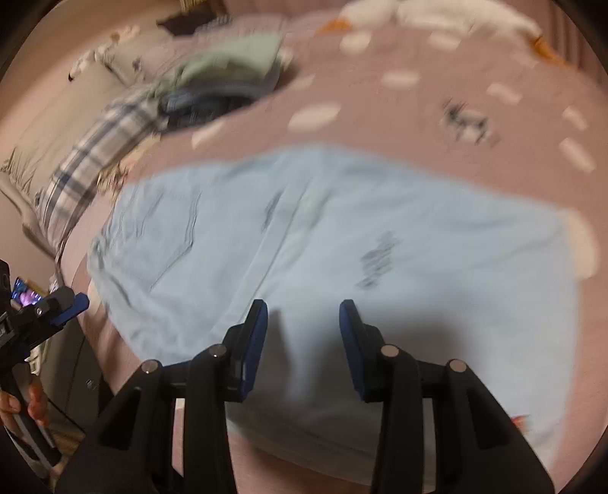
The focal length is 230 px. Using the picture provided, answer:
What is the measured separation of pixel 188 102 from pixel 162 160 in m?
0.121

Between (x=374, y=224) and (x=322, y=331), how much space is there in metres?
0.072

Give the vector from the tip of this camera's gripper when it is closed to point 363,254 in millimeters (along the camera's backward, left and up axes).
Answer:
(-7, -34, 33)

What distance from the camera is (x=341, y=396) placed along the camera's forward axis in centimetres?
10.1

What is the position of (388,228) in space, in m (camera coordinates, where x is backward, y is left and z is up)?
(-0.138, -0.052, 0.012)

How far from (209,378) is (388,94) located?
1.183ft

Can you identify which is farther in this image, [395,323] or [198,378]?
[395,323]

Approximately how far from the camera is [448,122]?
7.90 inches

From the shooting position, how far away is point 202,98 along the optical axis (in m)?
0.328

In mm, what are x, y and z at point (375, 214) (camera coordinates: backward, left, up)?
(-143, -45, 22)

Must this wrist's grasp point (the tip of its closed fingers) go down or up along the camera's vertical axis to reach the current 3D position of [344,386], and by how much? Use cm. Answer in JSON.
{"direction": "down", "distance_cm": 3.5}

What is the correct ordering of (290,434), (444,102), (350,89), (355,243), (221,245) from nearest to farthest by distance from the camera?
(290,434), (355,243), (221,245), (444,102), (350,89)

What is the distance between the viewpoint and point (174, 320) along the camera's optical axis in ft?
0.498

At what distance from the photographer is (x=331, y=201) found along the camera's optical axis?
154mm

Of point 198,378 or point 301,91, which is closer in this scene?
point 198,378

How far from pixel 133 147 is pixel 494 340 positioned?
0.776 metres

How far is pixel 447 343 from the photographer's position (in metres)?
0.099

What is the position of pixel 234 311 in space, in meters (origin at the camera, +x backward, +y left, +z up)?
(-0.144, 0.047, -0.042)

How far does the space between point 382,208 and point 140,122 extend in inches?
27.20

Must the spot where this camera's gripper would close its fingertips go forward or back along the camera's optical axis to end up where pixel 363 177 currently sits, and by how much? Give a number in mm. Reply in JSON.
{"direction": "forward", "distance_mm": 26}

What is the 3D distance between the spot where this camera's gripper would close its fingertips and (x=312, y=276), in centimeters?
2.2

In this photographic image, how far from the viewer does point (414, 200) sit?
138mm

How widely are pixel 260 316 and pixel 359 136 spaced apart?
204 millimetres

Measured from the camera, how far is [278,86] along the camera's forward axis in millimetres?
377

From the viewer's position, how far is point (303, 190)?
0.538ft

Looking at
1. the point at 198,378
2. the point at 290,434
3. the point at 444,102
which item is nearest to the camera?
the point at 198,378

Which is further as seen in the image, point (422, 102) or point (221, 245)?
point (422, 102)
